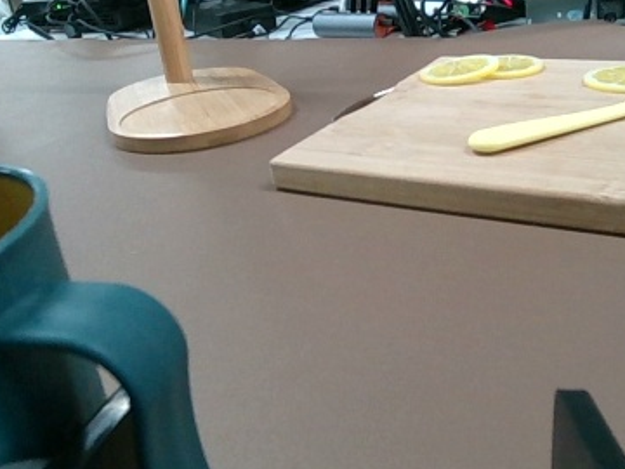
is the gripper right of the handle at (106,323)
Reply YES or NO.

YES

